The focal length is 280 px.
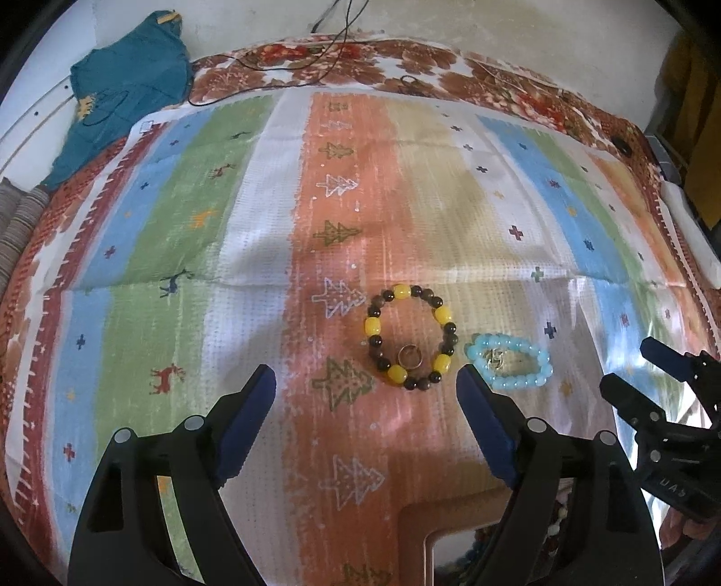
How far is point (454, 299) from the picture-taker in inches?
8.74

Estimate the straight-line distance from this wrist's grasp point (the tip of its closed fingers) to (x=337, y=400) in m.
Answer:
0.060

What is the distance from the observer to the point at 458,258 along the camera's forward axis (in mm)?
239

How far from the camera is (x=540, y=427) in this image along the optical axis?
6.7 centimetres

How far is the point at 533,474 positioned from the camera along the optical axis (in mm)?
50

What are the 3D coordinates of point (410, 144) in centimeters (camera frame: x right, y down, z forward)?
(6.0, -20.4, 32.8)

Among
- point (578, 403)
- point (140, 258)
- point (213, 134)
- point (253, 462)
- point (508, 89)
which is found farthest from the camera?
point (508, 89)

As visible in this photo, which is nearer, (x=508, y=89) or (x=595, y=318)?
(x=595, y=318)

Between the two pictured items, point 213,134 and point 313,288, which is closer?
point 313,288

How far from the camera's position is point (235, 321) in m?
0.192

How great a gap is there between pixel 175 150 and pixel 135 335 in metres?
0.305

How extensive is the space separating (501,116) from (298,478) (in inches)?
26.79

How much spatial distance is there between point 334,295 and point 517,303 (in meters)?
0.161

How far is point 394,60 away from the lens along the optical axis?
1.625 feet

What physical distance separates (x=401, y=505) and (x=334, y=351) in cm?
12.1

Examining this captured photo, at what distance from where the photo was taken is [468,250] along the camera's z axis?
245mm

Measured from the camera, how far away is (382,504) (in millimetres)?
143

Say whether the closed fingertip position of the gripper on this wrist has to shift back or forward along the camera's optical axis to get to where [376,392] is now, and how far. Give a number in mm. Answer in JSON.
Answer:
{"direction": "forward", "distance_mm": 52}

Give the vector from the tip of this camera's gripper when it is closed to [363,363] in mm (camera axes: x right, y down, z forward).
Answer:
(-1, 12, 62)

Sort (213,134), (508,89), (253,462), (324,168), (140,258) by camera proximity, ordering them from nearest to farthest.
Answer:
(253,462)
(140,258)
(324,168)
(213,134)
(508,89)

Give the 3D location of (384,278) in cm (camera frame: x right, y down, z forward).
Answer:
(1.6, -1.5, 22.5)

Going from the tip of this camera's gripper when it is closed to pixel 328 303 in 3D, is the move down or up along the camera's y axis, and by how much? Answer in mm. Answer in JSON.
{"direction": "up", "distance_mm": 30}

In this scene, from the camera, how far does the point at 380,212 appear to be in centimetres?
26.0

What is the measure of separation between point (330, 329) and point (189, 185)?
249 mm

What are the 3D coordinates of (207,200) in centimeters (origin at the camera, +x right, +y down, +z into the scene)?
(-17.0, -10.4, 25.1)

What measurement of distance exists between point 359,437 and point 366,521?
0.060m
